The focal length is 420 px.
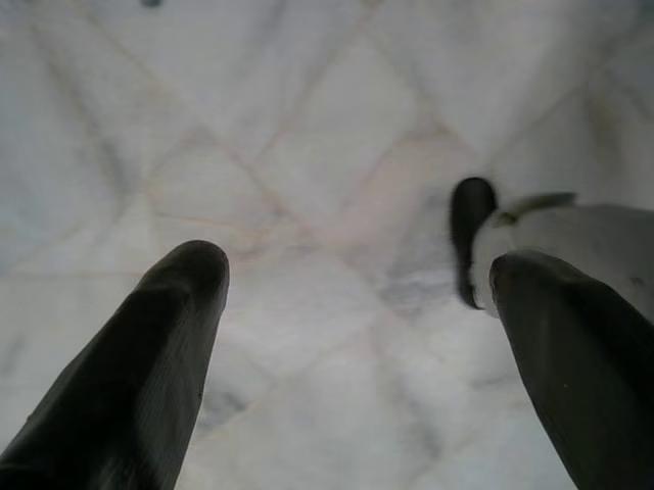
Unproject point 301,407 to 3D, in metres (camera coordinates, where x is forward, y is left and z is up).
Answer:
(0.682, 0.053, -0.266)

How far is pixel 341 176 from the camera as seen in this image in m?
0.611

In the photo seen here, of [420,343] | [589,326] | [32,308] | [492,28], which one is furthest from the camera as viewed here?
[32,308]

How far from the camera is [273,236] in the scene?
2.087 feet

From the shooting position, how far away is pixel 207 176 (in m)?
0.628

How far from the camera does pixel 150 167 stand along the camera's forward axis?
633mm

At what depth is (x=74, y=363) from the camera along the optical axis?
59 mm

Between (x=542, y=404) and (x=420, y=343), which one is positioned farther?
(x=420, y=343)

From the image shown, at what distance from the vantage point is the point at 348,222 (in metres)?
0.621

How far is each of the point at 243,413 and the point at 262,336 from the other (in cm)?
14.4

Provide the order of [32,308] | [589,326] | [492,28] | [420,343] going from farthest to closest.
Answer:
[32,308], [420,343], [492,28], [589,326]

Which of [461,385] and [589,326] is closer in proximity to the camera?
[589,326]

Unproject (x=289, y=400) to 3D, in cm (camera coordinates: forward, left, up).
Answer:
(68.1, 7.3, -25.4)

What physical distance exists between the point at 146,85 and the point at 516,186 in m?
0.558

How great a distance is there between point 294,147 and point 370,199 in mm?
135

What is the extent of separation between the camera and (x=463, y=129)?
23.02 inches

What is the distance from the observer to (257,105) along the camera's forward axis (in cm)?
60.3

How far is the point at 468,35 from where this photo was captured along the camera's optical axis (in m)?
0.564

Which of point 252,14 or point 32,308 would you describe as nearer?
point 252,14

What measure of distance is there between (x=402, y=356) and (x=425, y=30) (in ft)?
1.565

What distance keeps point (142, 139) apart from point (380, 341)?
1.568 ft

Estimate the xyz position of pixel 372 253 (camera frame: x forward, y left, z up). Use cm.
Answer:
(62.6, -5.8, -1.2)

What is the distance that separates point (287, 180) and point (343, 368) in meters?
0.307
